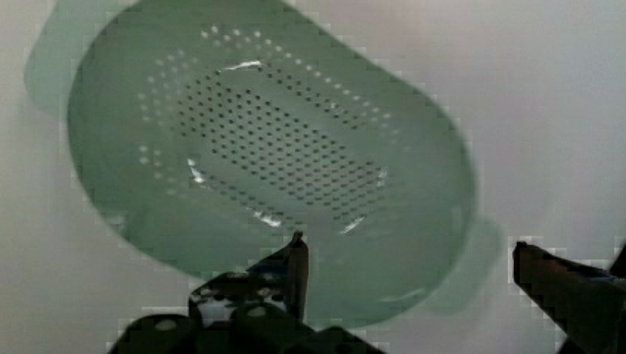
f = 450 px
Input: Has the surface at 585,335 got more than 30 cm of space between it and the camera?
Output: No.
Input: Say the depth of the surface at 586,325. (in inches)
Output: About 5.2 in.
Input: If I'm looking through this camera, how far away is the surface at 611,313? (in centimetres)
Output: About 12.1 cm.
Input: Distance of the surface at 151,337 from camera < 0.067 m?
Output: No.
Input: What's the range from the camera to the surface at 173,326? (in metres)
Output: About 0.093 m.
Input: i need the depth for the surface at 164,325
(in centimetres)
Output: About 9.3 cm.
